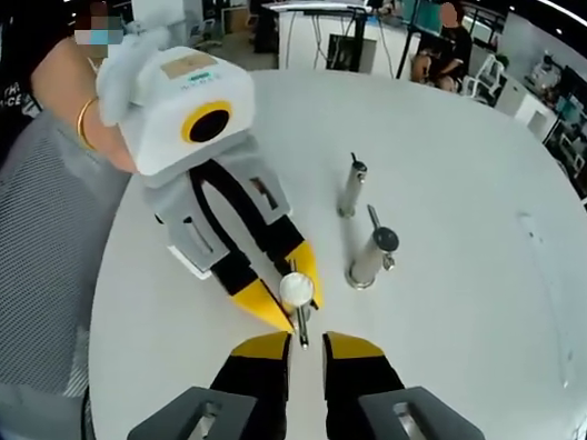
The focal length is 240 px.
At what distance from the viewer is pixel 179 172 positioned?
0.126 m

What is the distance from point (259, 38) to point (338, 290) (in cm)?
363.2

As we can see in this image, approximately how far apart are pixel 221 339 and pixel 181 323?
3.7 cm

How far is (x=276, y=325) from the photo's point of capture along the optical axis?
0.139 meters

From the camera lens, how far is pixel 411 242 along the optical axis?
21.7 cm

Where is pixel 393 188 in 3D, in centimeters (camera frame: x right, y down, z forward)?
(11.7, -3.8, 25.9)

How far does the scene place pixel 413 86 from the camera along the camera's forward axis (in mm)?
481

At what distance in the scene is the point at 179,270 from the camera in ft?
0.635

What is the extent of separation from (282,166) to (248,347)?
0.216m

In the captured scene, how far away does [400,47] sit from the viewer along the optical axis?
4.612 ft

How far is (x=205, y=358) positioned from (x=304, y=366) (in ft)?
0.253

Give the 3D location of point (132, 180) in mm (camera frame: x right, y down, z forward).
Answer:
(-214, -55, 259)

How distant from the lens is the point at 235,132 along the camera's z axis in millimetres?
131

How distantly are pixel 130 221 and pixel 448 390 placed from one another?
36.4 centimetres

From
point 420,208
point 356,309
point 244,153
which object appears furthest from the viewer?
point 420,208

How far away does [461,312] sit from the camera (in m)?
0.173

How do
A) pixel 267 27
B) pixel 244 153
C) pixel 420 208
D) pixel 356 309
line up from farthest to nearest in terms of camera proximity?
pixel 267 27, pixel 420 208, pixel 356 309, pixel 244 153

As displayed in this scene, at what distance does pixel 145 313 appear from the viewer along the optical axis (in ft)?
0.547

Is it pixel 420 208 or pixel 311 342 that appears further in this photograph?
pixel 420 208

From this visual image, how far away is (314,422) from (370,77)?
2.082ft

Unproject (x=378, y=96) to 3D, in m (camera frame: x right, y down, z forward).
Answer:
(0.171, -0.253, 0.410)

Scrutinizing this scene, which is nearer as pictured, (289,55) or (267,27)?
(289,55)
